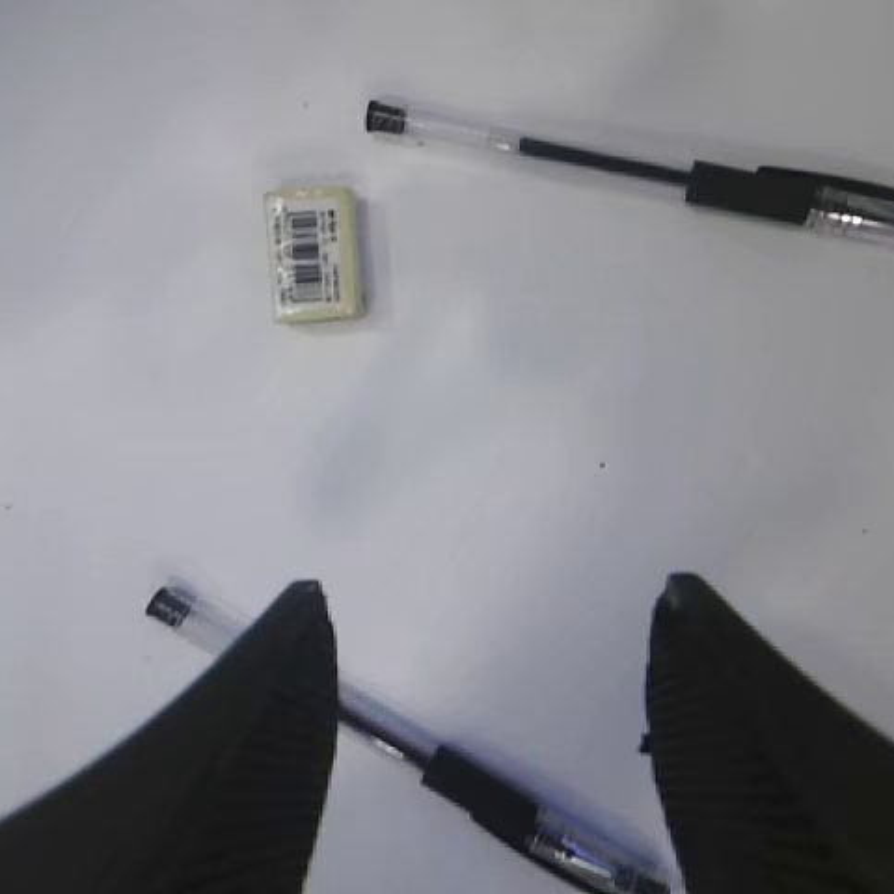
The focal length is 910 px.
So how far away from us is the pen @ (831, 205) in this picture?
A. 227 mm
B. 107 mm
A.

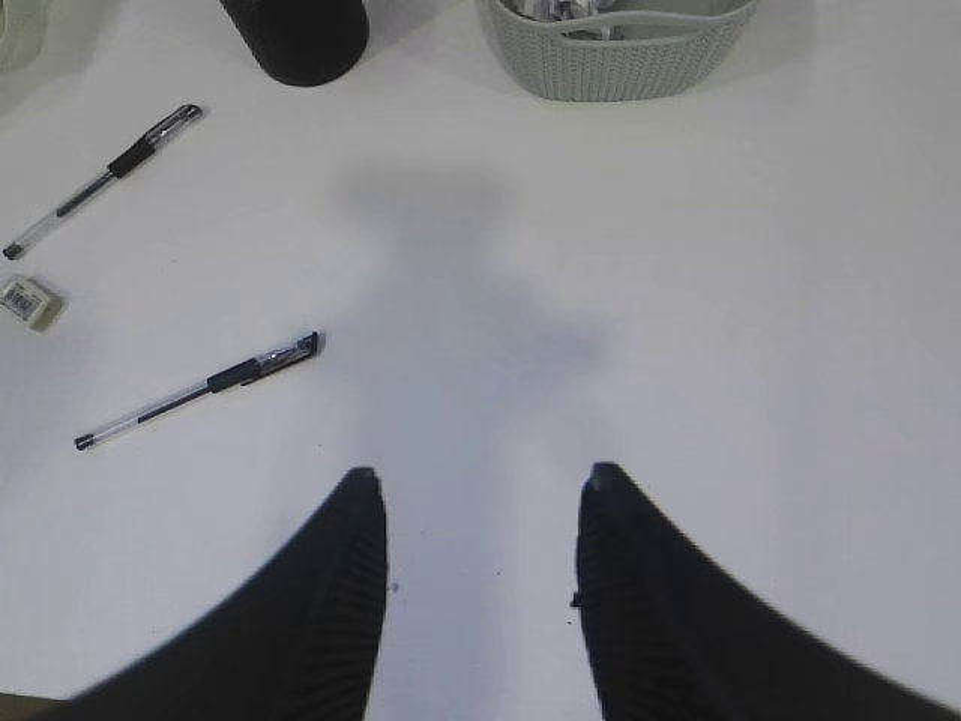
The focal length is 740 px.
So how far away from us is the pen @ (262, 367) in this picture?
A. 430 mm
B. 227 mm
A.

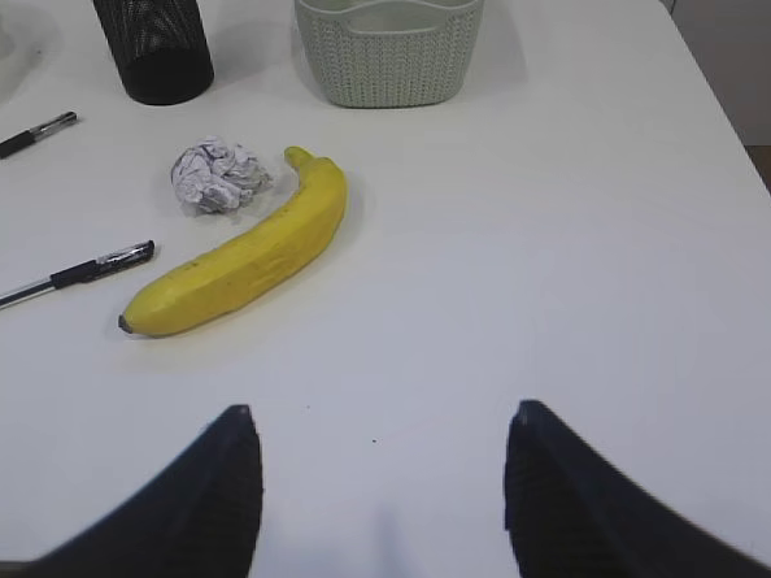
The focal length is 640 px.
So how far away from us is the basket @ (378, 52) in this picture?
A. 323 mm
B. 494 mm
B.

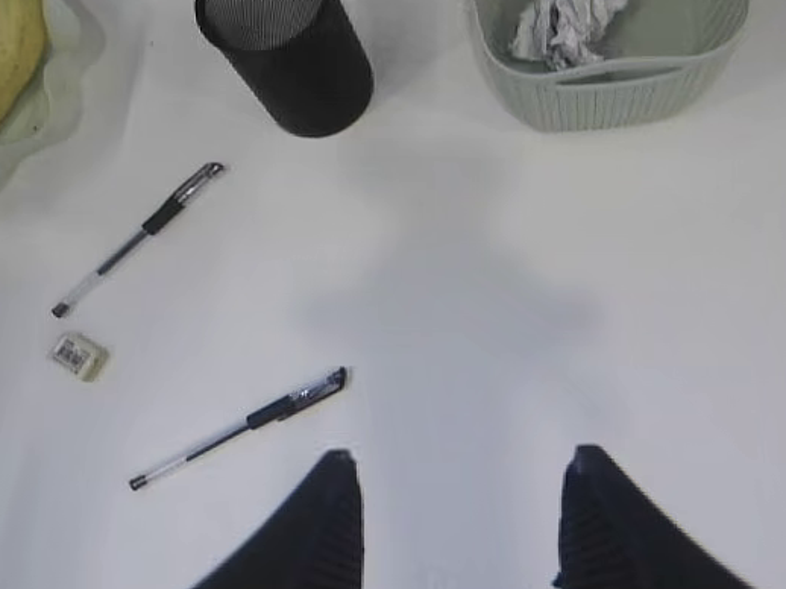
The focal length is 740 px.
So how far away from us is the basket @ (674, 38) in this picture?
A. 208 mm
B. 320 mm
C. 494 mm
D. 135 mm
C.

